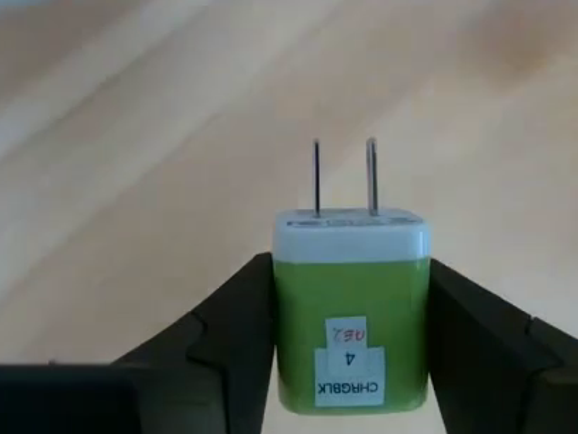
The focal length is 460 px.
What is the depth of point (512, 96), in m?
0.23
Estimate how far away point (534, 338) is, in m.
0.07
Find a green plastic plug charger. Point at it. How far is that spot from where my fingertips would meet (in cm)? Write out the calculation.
Where the fingertips would meet: at (344, 276), depth ≈ 11.0 cm
Green plastic plug charger: at (352, 307), depth ≈ 8.9 cm
Forward = object depth - fingertip depth = 8.9 - 11.0 = -2.1 cm
Right of the fingertips ≈ 0.0 cm
Down from the fingertips ≈ 0.2 cm
Distance = sqrt(forward^2 + right^2 + down^2) = sqrt((-2.1)^2 + 0.0^2 + 0.2^2) = 2.1 cm
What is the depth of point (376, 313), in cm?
8.9
